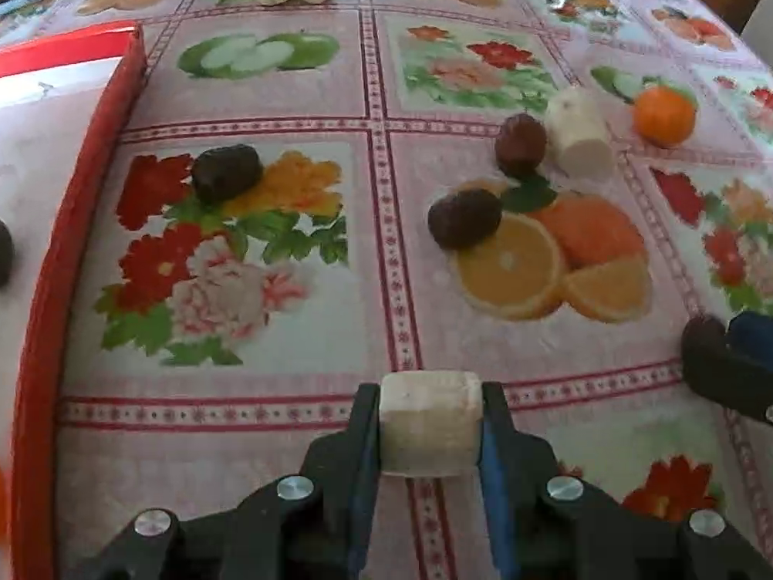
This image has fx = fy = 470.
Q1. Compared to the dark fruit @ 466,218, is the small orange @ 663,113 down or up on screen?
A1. Up

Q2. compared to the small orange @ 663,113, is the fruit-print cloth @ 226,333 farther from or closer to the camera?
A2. Closer

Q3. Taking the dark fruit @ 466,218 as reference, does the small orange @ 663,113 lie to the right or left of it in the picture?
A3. Right

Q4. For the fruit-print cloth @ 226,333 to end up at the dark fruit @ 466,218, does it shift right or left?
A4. Right

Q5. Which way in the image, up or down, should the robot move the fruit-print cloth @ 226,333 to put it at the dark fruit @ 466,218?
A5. Up

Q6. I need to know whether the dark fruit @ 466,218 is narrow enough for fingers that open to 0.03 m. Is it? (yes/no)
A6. Yes

